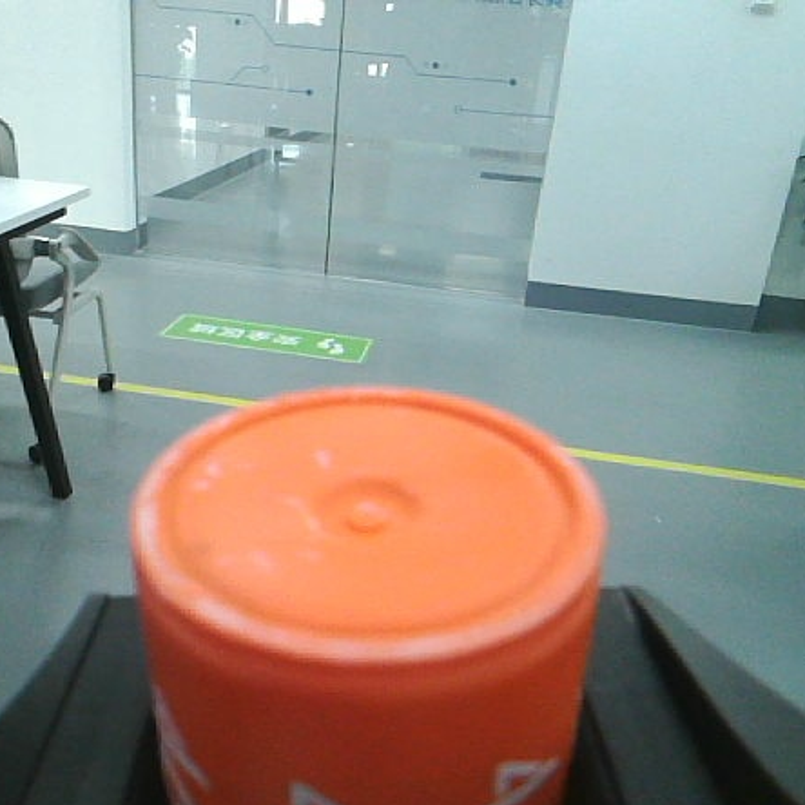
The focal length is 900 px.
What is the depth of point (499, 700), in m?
0.072
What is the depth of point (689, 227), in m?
3.673
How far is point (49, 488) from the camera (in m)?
2.193
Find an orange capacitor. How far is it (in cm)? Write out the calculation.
Location: (370, 601)
Endpoints: (144, 629), (593, 629)
Size in the image = 593 - 144 = 449 px
Actual size ≈ 3.8 cm
Distance from the camera = focal length * actual size / size in the image = 900 * 3.8 / 449 = 7.6 cm
